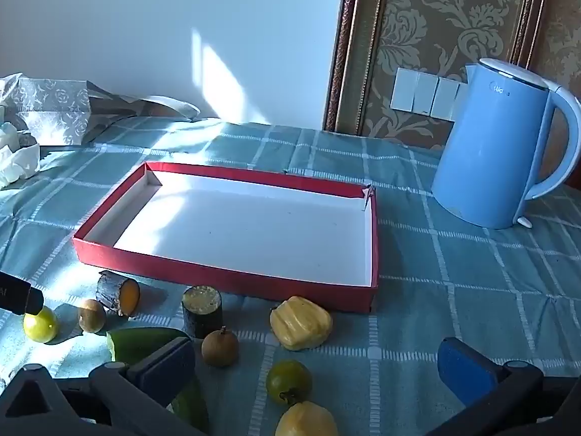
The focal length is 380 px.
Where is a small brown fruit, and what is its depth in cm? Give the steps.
Position in the image: (221, 346)
Edges: (212, 332), (228, 365)
Span in the image = √((228 − 212)² + (365 − 332)²) = 37 px
Physical span ≈ 2.9 cm
Distance from the camera = focal length × physical span ÷ span in the image = 380 × 2.9 ÷ 37 = 29.8 cm
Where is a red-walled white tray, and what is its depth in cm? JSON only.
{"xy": [246, 232], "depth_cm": 42.5}
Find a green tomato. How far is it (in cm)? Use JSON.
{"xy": [39, 328], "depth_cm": 25.6}
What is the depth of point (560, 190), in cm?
68.2
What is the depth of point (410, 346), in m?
0.33
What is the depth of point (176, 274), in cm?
34.2
